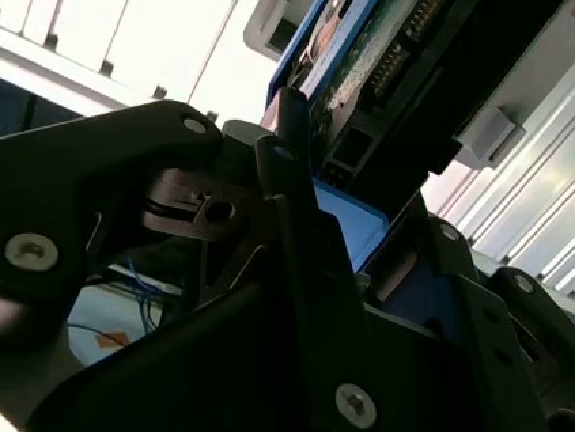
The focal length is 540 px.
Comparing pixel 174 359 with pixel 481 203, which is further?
pixel 481 203

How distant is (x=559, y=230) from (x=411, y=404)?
421 millimetres

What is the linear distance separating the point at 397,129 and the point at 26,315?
0.318ft

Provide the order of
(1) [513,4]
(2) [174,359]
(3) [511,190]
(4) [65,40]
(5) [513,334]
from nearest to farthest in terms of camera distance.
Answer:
(2) [174,359], (5) [513,334], (1) [513,4], (4) [65,40], (3) [511,190]

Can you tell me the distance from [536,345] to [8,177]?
0.339ft

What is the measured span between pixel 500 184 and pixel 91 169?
0.39 metres

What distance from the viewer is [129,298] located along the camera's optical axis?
1394 mm

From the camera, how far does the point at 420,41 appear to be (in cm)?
12.6

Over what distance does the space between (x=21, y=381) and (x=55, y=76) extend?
0.36 meters

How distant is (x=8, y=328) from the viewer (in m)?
0.07

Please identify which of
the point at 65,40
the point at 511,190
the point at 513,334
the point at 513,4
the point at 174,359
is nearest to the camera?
the point at 174,359

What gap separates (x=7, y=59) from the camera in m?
0.37

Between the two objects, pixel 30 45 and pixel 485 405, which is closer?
pixel 485 405

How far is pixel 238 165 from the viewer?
11.6cm

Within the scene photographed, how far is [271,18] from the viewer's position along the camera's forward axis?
13.35 inches

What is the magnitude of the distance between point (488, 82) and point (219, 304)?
0.09 m

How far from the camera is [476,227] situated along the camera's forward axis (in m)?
0.45

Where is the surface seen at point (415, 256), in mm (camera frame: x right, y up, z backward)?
(30, -9, -127)

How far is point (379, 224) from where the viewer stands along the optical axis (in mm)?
140

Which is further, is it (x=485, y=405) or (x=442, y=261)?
(x=442, y=261)

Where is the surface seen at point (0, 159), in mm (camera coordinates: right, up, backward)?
(-44, 9, -82)

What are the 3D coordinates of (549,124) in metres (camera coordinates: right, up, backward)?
(0.195, 0.068, -0.392)

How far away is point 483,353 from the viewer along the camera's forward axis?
88 mm
